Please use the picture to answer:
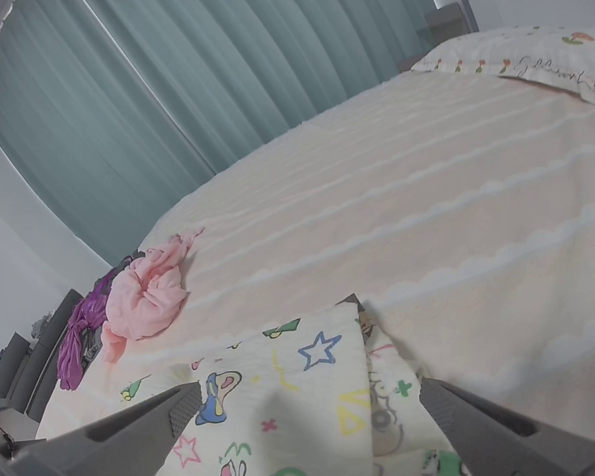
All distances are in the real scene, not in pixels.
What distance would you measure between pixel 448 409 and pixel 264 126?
1495mm

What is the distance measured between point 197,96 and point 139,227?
46.58 inches

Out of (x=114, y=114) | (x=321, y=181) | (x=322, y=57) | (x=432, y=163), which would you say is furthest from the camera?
(x=114, y=114)

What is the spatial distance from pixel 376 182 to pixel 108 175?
197.8 cm

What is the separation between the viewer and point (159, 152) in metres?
1.41

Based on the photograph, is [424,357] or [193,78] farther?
[193,78]

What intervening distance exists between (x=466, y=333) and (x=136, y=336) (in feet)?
1.44

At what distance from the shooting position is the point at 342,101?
1.24 meters

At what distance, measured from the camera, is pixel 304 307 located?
0.640ft

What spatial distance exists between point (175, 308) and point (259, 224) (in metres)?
0.19

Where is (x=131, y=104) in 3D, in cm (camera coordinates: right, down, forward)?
(-104.4, -87.3, 120.6)

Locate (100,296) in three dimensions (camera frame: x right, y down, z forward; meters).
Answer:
(-0.494, 0.130, 0.465)

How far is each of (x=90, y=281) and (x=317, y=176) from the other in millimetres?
2583

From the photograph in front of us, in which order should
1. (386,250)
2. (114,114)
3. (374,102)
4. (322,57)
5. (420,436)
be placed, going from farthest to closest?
(114,114) → (322,57) → (374,102) → (386,250) → (420,436)

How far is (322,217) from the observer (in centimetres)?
29.0

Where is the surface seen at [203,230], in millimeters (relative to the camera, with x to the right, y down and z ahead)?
(-232, -22, 555)

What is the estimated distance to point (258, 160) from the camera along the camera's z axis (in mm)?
874

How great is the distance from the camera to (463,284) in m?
0.13

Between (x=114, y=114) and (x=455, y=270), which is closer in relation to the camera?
(x=455, y=270)

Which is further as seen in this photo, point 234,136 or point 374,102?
point 234,136

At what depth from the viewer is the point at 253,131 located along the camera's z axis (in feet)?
4.44

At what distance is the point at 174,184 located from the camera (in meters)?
1.54

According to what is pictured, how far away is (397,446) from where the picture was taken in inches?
3.03
